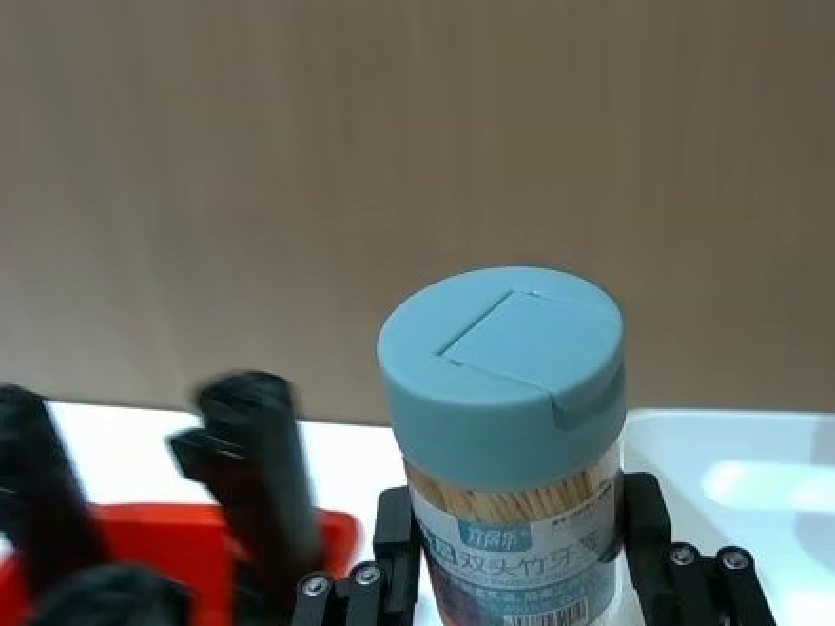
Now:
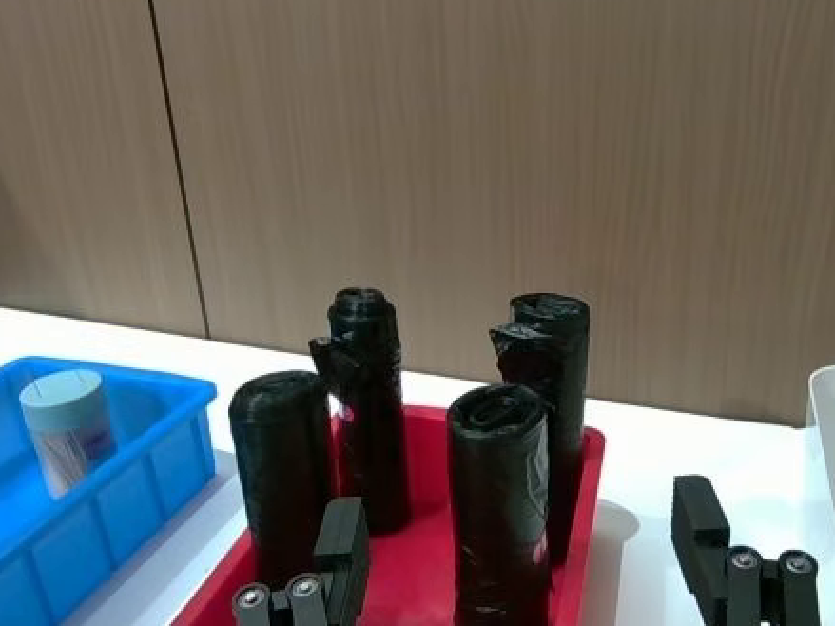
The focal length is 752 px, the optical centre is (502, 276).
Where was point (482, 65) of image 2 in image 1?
[195, 50]
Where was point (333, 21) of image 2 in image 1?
out of view
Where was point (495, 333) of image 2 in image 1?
[178, 441]
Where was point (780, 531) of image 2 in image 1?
hidden
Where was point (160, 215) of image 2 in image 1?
out of view
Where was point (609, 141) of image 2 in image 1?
[365, 136]
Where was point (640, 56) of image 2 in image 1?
[383, 28]
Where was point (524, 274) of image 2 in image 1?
[296, 296]
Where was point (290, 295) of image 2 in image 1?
[33, 337]
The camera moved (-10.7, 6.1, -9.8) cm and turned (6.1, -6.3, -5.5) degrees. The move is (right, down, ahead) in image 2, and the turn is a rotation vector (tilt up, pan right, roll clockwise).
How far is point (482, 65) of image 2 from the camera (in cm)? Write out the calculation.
Match in image 1: (195, 50)
Lens distortion: small
Corrected for the turn = (195, 50) rotated by (-6.1, 6.3, 5.5) degrees = (312, 119)
Parallax in x = 312 - 482 = -170 px
Pixels from centre = 312 - 502 = -190 px
Depth = (focal length * move right - pixels from centre * move ahead) / parallax = (752 * (-10.7) - (-190) * (-9.8)) / (-170) = (-8046.4 - 1862) / (-170) = -9908.4 / (-170) = 58.3 cm
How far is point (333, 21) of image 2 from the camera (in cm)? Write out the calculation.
Match in image 1: out of view, so can't triangulate
Depth: about 60.4 cm
